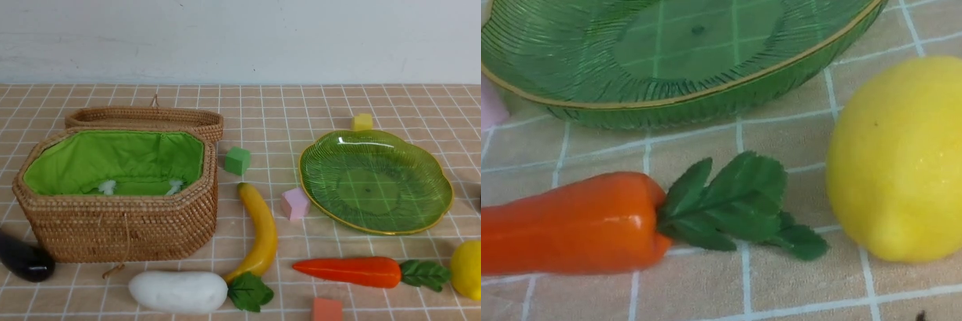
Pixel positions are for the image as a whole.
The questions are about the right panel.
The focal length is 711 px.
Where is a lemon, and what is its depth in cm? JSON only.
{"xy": [917, 155], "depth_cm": 23.6}
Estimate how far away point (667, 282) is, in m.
0.30
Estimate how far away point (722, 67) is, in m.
0.41
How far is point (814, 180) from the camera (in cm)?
32.7
